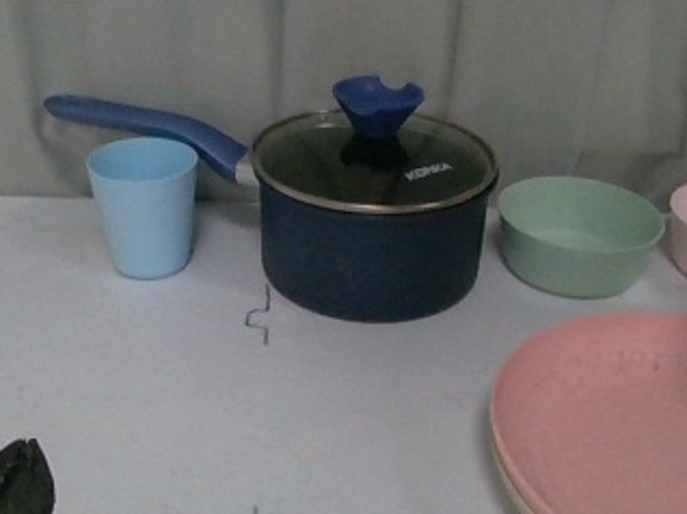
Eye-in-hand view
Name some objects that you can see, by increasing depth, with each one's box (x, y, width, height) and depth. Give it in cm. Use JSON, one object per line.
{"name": "dark blue pot", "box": [261, 184, 225, 138], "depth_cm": 55.5}
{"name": "light blue cup", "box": [86, 138, 113, 141], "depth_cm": 57.6}
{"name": "green bowl", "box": [497, 177, 168, 121], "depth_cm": 68.4}

